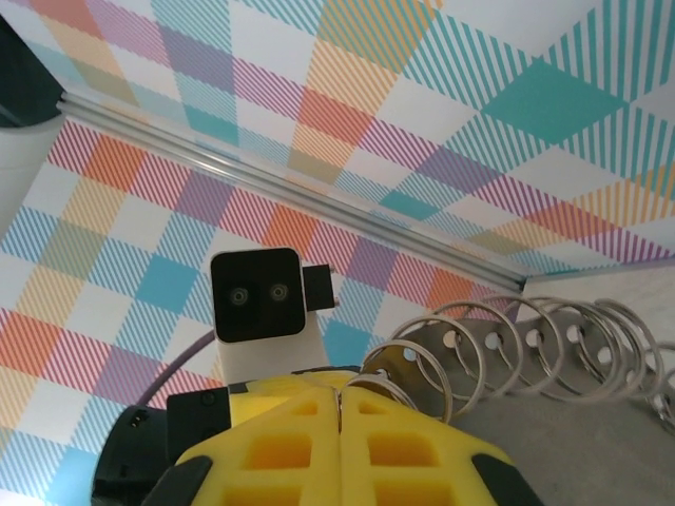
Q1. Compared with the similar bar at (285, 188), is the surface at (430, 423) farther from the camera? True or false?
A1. False.

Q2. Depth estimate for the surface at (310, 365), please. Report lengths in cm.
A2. 19.6 cm.

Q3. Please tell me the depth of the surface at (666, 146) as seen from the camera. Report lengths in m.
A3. 0.368 m.

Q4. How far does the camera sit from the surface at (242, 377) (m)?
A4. 0.188 m.

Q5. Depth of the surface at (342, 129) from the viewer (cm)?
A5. 53.8 cm.

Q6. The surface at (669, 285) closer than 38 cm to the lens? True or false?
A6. False.

